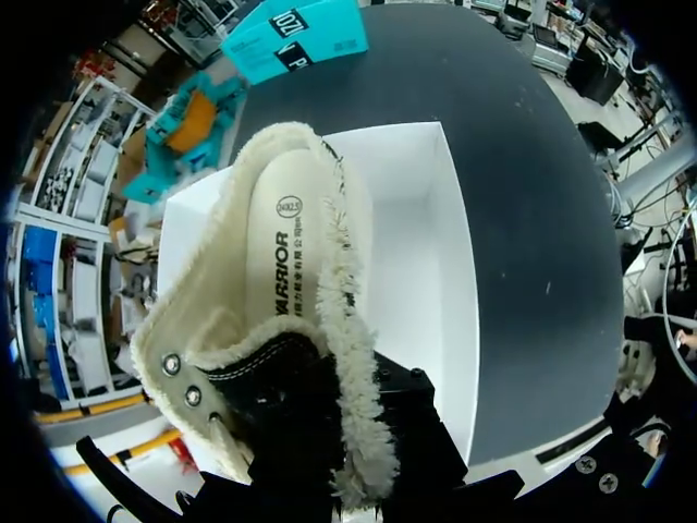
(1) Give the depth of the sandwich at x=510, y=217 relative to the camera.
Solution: Not in frame
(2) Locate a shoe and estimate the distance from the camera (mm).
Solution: x=294, y=283, 123 mm
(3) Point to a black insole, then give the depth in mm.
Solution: No black insole visible
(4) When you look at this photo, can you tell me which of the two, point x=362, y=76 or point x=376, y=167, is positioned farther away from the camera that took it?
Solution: Point x=362, y=76
